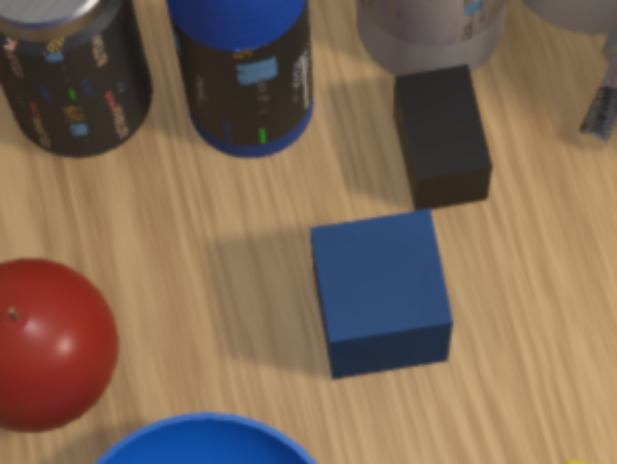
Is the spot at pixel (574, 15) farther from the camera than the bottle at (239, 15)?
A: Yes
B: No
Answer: A
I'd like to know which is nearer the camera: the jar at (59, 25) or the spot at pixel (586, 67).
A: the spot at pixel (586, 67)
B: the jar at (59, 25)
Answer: B
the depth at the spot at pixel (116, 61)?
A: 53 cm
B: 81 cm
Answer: B
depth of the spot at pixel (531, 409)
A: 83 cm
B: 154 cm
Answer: A
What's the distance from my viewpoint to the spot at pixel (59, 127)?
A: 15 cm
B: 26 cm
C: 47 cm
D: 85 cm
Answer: D
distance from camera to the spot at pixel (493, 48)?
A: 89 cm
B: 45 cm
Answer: A
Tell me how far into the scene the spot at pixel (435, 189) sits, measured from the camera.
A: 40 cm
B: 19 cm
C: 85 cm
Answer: C
